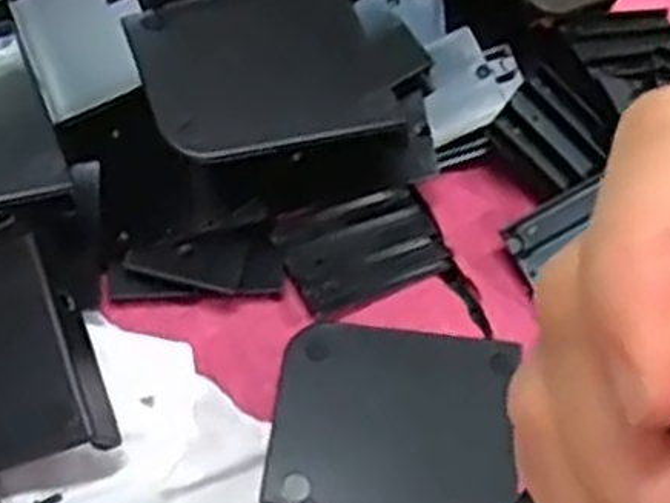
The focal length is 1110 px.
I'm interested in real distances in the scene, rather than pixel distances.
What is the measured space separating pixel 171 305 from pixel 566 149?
144 millimetres

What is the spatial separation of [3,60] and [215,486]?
140 millimetres

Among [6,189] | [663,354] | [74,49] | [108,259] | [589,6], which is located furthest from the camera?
[589,6]

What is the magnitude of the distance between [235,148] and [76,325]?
69mm

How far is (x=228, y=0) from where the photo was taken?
0.345 meters

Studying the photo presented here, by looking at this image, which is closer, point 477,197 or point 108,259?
point 108,259

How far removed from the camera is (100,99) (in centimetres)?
37.1

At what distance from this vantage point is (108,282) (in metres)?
0.344

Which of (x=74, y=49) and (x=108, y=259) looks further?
(x=74, y=49)

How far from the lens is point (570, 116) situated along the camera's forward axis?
1.252 feet

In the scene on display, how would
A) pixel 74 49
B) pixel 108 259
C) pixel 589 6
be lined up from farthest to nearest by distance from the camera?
pixel 589 6 → pixel 74 49 → pixel 108 259

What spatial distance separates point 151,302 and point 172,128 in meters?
0.057

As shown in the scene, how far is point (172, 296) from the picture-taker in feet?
1.139

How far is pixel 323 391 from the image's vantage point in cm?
31.9

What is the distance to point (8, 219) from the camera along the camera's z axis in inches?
12.43

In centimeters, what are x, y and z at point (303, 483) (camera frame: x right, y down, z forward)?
(-0.9, 6.3, 30.0)

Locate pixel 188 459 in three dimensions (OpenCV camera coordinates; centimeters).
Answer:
(-4.3, 6.0, 32.0)

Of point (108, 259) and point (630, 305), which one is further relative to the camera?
point (108, 259)

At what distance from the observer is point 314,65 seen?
0.340m

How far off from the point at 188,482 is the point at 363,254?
0.098 m

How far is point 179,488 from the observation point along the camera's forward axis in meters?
0.312

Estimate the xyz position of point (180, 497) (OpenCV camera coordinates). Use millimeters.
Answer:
(-44, 70, 315)
